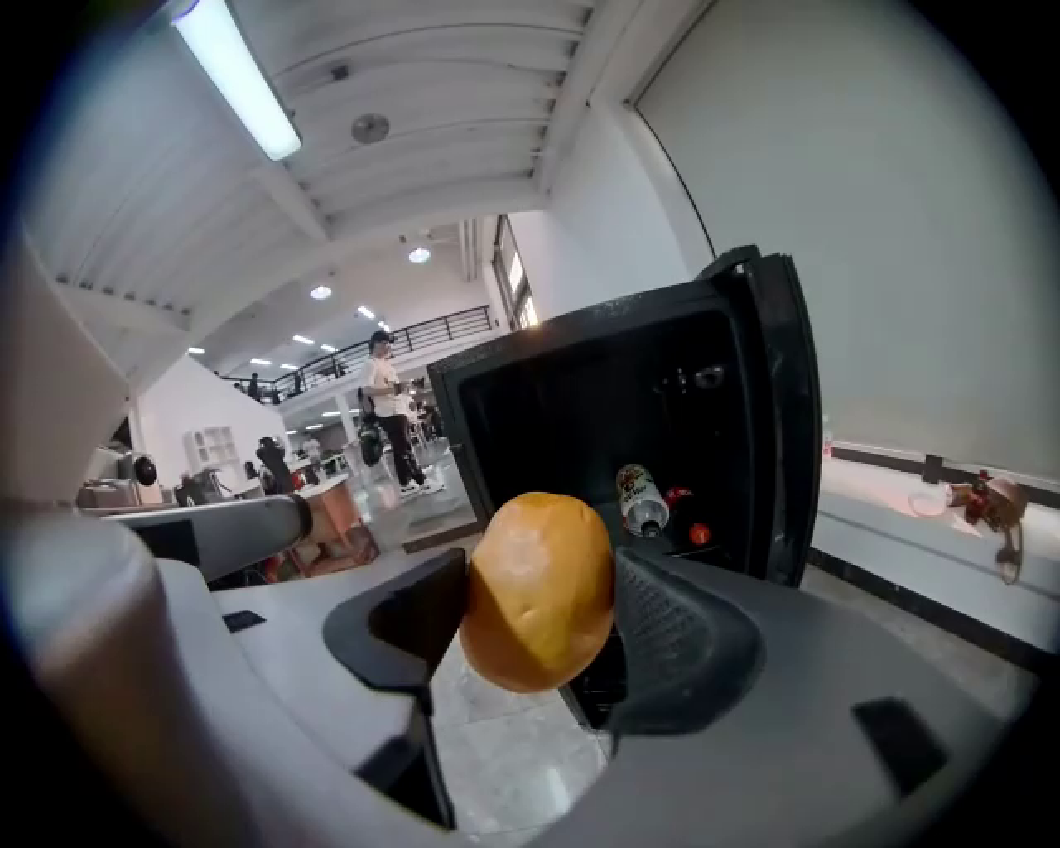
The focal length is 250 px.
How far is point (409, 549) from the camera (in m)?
1.850
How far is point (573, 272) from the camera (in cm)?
218.2
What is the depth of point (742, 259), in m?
0.173
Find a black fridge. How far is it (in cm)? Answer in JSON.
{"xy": [547, 396], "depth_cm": 60.8}
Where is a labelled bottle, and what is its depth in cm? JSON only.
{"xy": [640, 496], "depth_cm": 43.3}
